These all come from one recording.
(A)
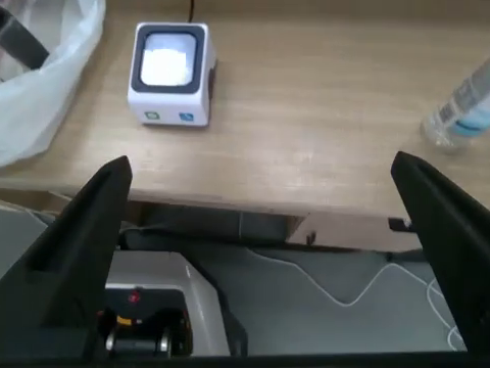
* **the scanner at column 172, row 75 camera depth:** 39.7 cm
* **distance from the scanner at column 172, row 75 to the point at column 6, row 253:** 111.5 cm
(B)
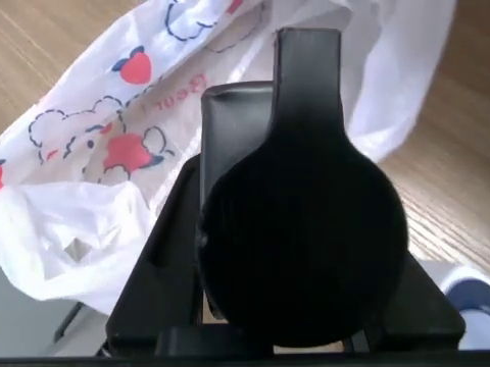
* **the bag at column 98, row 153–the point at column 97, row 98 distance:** 6.0 cm
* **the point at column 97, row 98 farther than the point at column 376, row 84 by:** 3.9 cm
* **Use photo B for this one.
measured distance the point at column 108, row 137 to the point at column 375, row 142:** 22.3 cm
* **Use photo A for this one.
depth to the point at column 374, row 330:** 106.2 cm
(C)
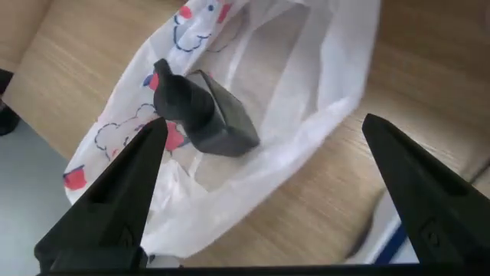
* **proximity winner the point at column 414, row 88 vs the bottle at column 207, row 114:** the bottle at column 207, row 114
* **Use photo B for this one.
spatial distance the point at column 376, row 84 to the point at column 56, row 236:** 22.7 cm
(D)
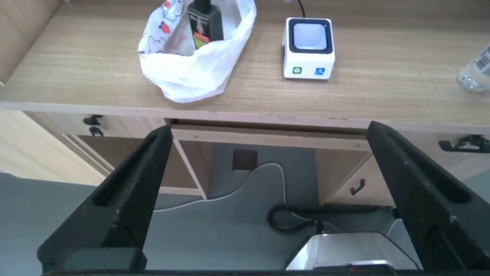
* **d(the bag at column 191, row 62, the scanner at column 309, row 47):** 23.3 cm
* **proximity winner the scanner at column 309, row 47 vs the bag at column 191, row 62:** the bag
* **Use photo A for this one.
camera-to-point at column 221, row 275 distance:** 110.4 cm
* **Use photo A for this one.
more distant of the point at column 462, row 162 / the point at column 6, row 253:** the point at column 6, row 253
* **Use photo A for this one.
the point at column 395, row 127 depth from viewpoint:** 43.6 cm
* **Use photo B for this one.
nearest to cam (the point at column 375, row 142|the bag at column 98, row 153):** the point at column 375, row 142
